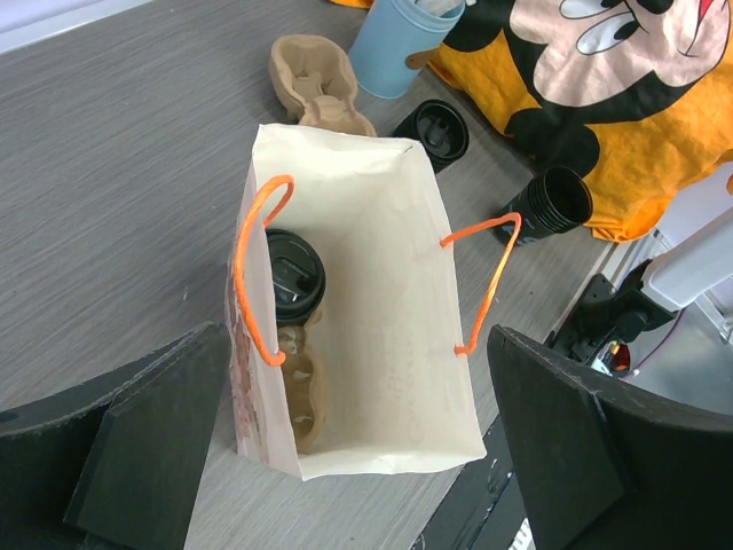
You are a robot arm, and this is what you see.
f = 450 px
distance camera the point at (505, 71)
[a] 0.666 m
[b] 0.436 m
[a]
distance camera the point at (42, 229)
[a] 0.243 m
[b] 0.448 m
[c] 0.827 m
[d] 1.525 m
[b]
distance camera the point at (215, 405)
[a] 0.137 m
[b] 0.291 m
[a]
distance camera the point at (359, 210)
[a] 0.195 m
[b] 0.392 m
[b]
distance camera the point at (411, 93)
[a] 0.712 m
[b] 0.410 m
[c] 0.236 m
[a]
